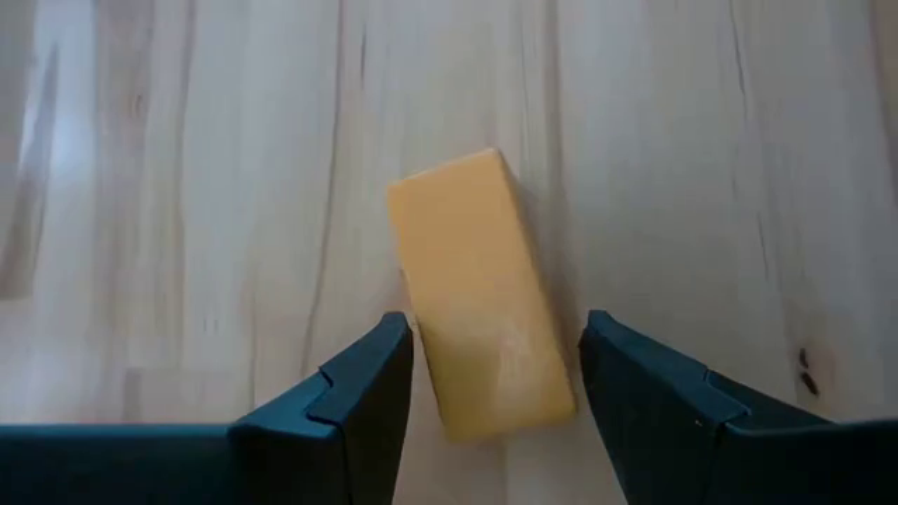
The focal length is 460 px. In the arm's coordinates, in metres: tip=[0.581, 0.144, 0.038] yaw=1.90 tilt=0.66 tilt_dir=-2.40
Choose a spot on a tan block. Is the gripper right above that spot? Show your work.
Tan block: pixel (480, 293)
Where the gripper would land: (495, 336)
Error right in the picture ≈ 0.000 m
Error up in the picture ≈ 0.009 m
Picture right, in the arm's axes = (cos(yaw), sin(yaw)) = (cos(1.90), sin(1.90)) = (-0.323, 0.946)
Picture up, in the arm's axes = (-sin(yaw), cos(yaw)) = (-0.946, -0.323)
Move = error right * picture right + error up * picture up = 0.000 * (-0.323, 0.946) + 0.009 * (-0.946, -0.323) = (-0.009, -0.003) m
New position = tip + move = (0.581, 0.144) + (-0.009, -0.003) = (0.572, 0.141) m
Length of the move = sqrt((-0.009)^2 + (-0.003)^2) = 0.009 m
Lined up (within 0.02 m)? 0.009 < 0.02, so yes
